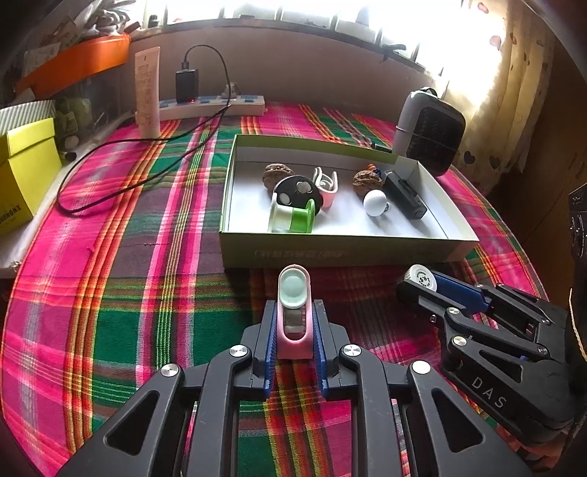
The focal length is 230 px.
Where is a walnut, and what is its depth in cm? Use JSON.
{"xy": [274, 173], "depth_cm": 19.4}
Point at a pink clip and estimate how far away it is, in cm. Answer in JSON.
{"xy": [294, 297], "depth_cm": 11.2}
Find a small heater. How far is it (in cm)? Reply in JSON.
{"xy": [431, 128], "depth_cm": 25.5}
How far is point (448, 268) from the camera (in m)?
0.188
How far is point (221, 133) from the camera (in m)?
0.289
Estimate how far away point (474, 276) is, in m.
0.190
